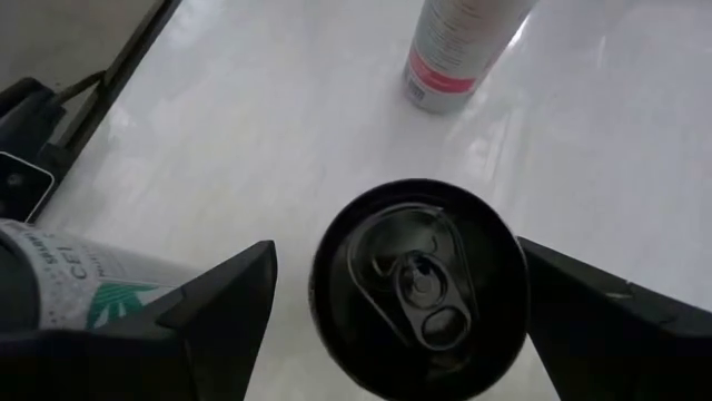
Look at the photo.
Prompt: Do I correct left or right to get aligned with the can @ (78, 283)?
Response: Left

Prompt: fingertips—the white canned beverage @ (465, 29) distance?
Response: 14.6 cm

